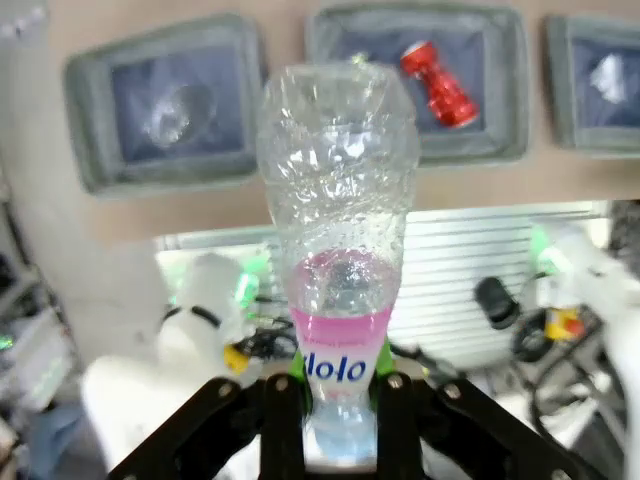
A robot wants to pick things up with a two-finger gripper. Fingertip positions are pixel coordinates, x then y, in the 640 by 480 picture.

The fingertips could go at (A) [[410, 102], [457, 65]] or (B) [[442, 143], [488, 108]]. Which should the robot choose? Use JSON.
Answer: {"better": "A", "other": "slips"}

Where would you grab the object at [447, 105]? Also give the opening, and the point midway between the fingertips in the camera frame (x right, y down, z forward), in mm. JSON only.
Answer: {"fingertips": [[417, 96], [453, 72]], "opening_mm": 63, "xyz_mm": [153, -221, 448]}

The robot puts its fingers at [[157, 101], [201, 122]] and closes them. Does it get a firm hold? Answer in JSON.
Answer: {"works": true}

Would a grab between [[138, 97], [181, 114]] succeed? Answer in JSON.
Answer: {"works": false, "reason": "finger_hits_object"}

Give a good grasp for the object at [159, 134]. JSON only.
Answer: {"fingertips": [[169, 88], [172, 147]]}

